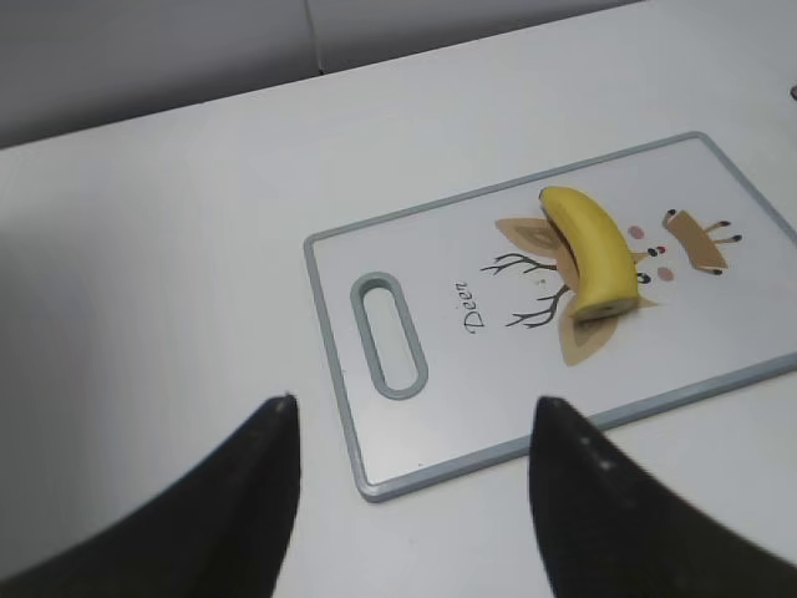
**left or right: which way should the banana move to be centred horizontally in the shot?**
left

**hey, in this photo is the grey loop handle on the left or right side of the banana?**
left

